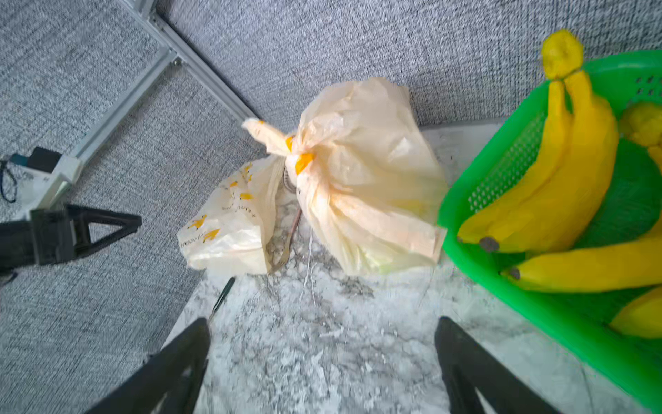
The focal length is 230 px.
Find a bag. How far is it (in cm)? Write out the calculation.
Position in the image: (362, 164)
Opposite edges: (301, 208), (433, 152)
Size in pixels = sqrt((433 - 301)^2 + (208 - 152)^2) = 143 px
Physical size ≈ 17.9 cm
Distance = focal length * physical size / size in pixels = 230 * 17.9 / 143 = 28.8 cm
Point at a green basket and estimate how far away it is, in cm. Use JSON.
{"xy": [573, 318], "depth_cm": 18.4}
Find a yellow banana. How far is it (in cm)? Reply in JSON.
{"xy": [472, 232], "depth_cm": 23.3}
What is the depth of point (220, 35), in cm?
59.0
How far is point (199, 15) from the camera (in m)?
0.57
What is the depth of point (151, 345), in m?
0.70
